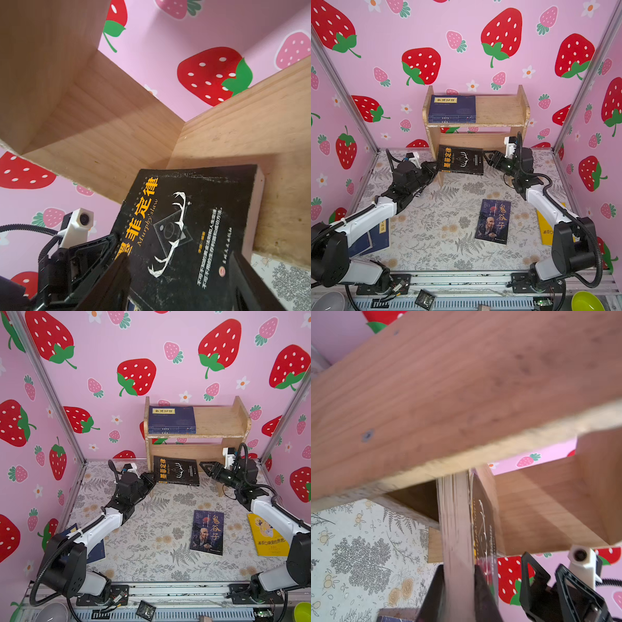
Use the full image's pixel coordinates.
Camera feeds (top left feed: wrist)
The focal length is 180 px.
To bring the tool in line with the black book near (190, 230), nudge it right.
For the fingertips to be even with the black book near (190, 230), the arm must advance 2.6 in.
